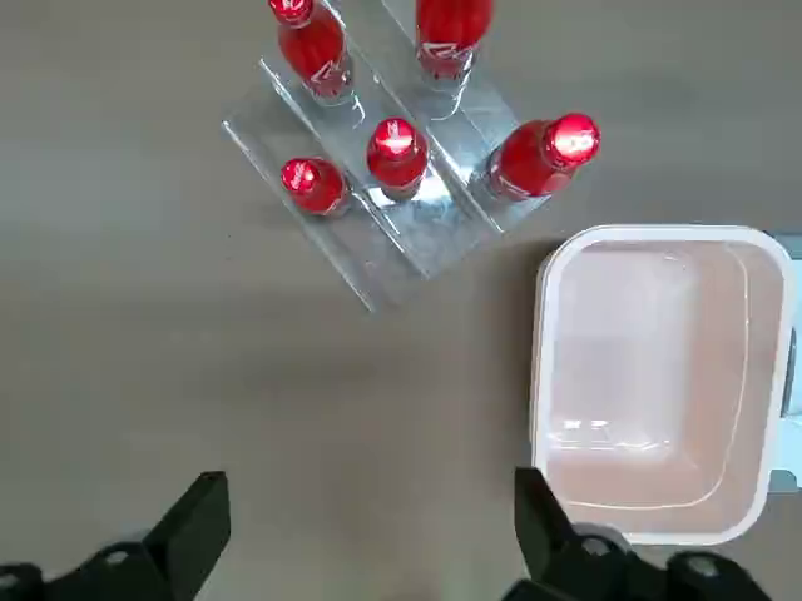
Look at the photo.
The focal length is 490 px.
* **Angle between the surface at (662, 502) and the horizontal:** 82 degrees
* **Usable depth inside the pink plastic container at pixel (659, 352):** 0.137 m
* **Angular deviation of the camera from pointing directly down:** 9 degrees
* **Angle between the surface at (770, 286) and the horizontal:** 83 degrees
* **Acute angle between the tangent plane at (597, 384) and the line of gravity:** 90 degrees
